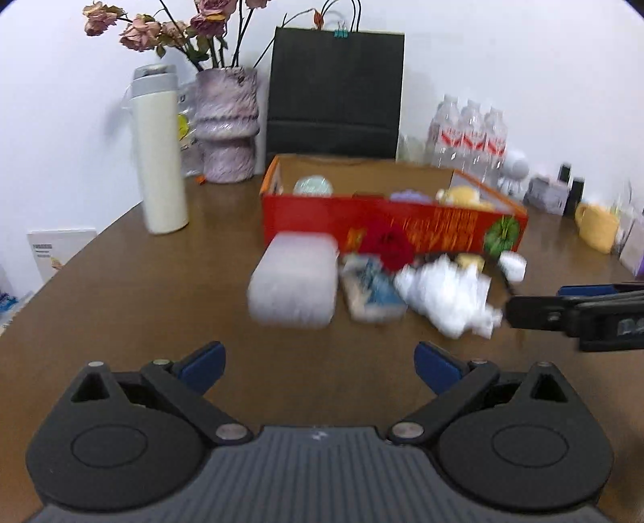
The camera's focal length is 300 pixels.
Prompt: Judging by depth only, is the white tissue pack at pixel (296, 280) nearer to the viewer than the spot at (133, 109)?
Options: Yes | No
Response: Yes

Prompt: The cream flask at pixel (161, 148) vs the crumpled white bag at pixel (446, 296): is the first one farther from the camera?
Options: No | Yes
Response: Yes

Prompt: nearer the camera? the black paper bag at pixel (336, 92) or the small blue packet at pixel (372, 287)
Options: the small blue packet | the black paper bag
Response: the small blue packet

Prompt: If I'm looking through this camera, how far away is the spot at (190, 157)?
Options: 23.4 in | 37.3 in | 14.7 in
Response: 23.4 in

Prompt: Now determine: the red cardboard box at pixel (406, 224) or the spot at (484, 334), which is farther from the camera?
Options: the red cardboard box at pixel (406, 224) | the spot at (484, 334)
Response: the red cardboard box at pixel (406, 224)

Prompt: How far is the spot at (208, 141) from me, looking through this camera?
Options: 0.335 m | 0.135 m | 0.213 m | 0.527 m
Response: 0.527 m

